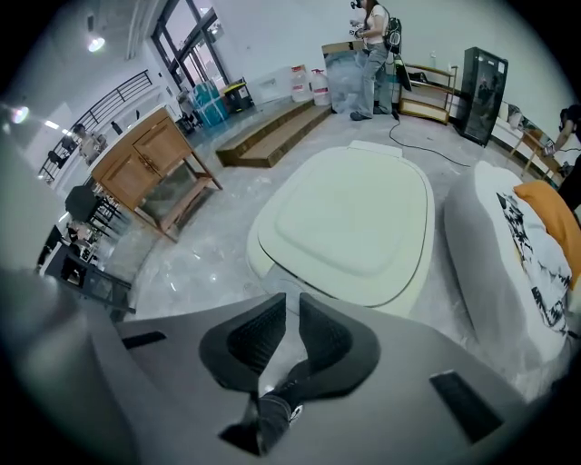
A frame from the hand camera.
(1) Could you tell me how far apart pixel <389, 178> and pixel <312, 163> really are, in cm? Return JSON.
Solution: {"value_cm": 11.4}
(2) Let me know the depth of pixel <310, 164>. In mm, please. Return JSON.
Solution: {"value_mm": 202}
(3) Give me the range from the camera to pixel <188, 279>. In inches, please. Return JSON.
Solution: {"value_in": 26.2}
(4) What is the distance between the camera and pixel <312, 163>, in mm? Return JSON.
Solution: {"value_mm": 203}
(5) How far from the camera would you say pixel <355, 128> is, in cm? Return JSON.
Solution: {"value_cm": 111.1}
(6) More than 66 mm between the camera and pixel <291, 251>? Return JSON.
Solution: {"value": true}
